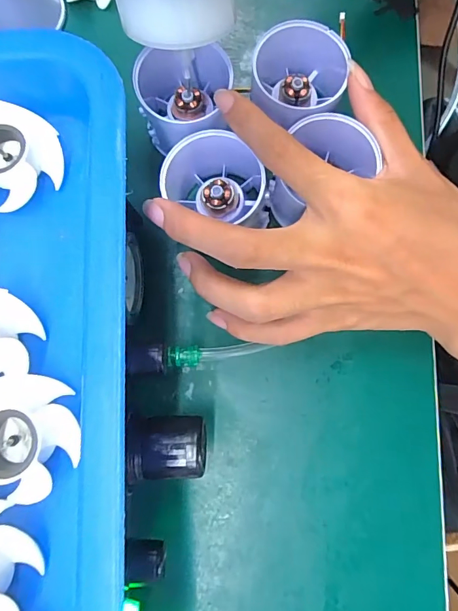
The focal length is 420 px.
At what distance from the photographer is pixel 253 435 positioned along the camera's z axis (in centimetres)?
23.8

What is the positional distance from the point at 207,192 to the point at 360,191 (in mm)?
82

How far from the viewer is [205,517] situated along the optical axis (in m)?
0.24

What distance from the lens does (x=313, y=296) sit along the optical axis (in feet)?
0.64

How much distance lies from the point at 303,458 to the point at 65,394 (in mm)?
129

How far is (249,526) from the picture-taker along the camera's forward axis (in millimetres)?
236

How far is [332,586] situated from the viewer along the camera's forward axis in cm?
23.2

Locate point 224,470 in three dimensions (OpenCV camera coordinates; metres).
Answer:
(-0.002, 0.085, 0.238)

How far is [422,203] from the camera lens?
18.0 centimetres

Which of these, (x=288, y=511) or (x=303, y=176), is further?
(x=288, y=511)

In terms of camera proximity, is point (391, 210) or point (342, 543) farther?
point (342, 543)

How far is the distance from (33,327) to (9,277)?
0.03 metres

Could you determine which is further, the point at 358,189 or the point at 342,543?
the point at 342,543

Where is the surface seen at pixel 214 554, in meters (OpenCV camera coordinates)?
(-0.007, 0.124, 0.235)

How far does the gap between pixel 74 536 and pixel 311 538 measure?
0.12 m

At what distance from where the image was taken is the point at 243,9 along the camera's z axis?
0.26 metres

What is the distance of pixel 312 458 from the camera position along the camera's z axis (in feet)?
0.77

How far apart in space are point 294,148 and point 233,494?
0.587 ft

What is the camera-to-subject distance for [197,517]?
23.8 centimetres

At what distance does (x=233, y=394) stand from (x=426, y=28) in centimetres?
57.4

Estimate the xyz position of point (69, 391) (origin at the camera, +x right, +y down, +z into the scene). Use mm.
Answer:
(-62, 32, 176)
